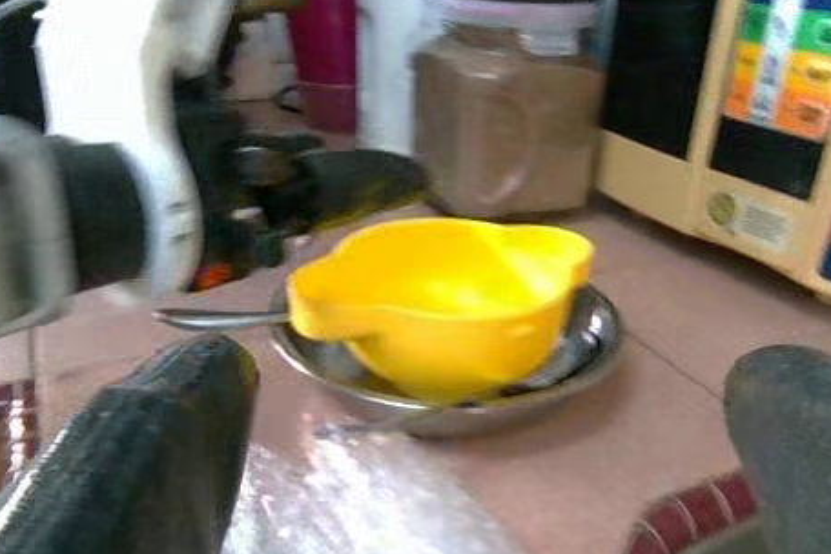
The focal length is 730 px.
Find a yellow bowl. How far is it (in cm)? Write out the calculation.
Pixel: (461, 332)
Endpoints: (289, 297), (565, 320)
Span in the image = sqrt((565 - 289)^2 + (320 - 297)^2) = 277 px
Real span ≈ 11.4 cm
Distance from the camera = focal length * real span / span in the image = 730 * 11.4 / 277 = 30.0 cm
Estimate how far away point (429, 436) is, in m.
0.301
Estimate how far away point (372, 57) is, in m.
0.595
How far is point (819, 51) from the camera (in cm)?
36.5
